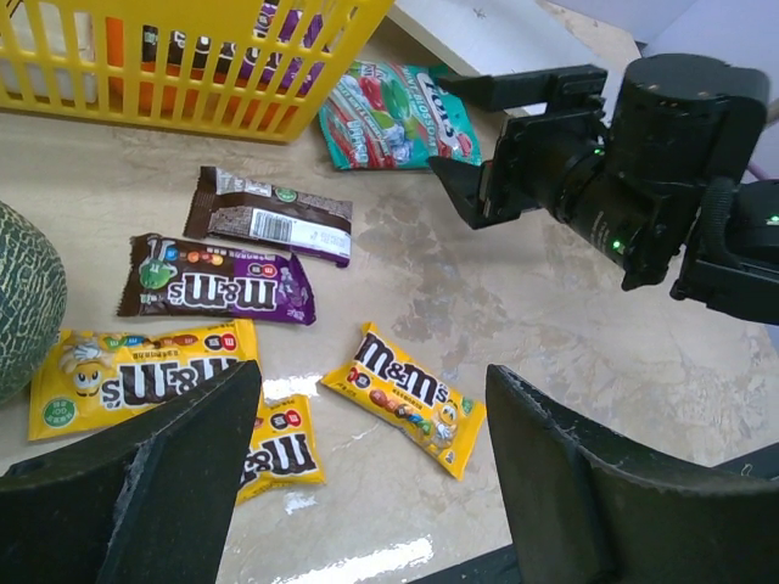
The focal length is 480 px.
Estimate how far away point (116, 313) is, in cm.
30.8
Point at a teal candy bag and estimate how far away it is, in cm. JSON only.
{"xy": [385, 118], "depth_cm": 44.3}
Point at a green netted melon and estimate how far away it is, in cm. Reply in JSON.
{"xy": [33, 292], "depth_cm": 21.3}
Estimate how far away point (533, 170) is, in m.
0.338
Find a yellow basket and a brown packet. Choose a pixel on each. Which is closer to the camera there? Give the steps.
Yellow basket: pixel (90, 60), depth ≈ 29.0 cm
Brown packet: pixel (234, 207), depth ≈ 35.8 cm
Comparison: 29.0 < 35.8
Closer: yellow basket
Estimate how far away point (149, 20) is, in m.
0.265
